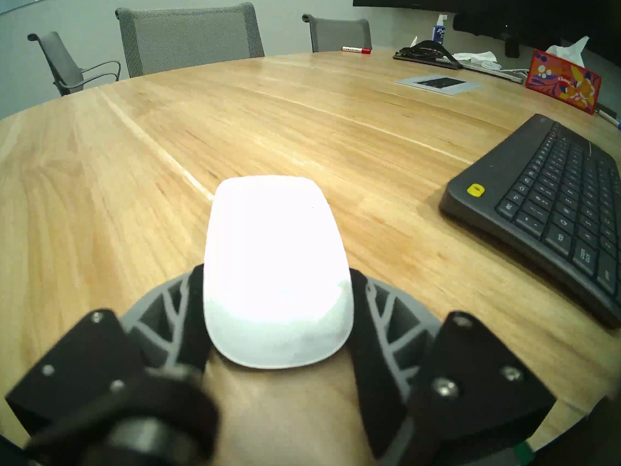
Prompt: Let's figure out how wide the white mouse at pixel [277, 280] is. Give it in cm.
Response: Approximately 5.9 centimetres

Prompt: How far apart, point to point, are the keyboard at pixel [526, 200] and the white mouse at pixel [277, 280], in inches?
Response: Approximately 6.1 inches

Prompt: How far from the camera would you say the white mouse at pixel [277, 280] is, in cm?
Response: Approximately 10.3 centimetres

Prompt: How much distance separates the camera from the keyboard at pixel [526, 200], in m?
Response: Approximately 0.136 metres

